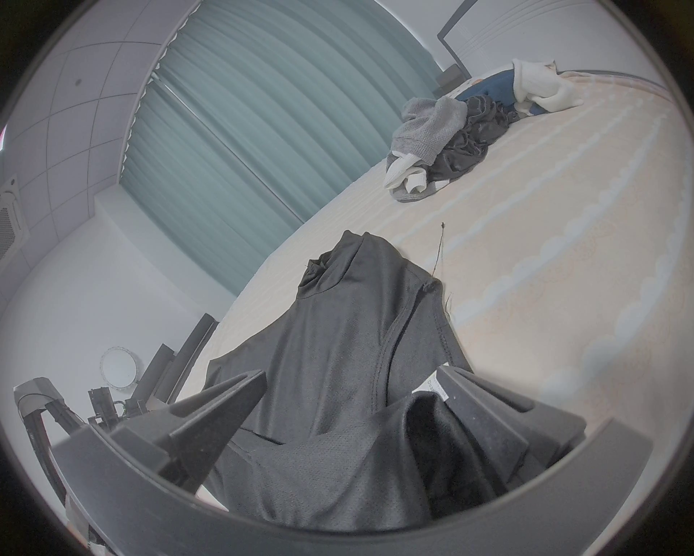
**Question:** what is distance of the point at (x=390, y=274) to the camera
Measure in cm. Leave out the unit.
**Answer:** 18.8

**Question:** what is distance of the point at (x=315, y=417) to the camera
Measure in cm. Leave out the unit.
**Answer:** 13.8

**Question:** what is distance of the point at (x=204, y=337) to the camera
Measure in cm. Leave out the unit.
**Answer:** 190.5

